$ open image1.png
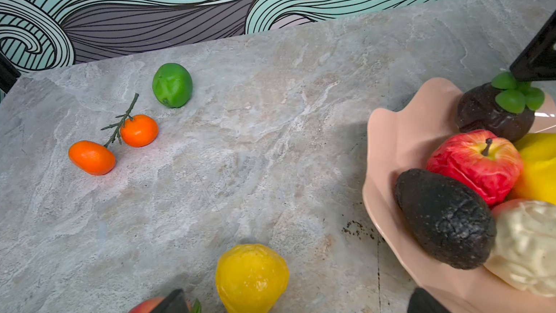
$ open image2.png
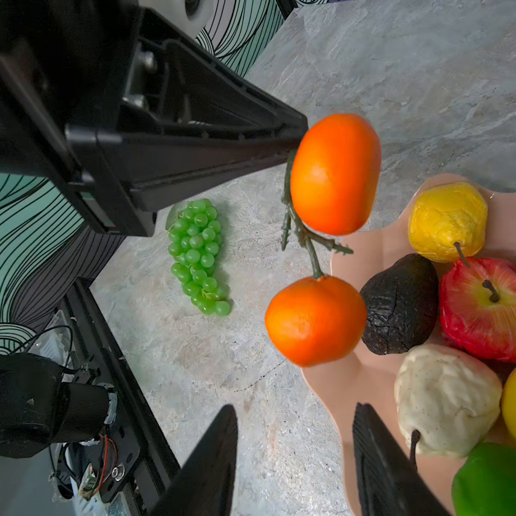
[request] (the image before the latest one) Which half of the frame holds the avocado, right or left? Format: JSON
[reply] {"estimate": "right"}
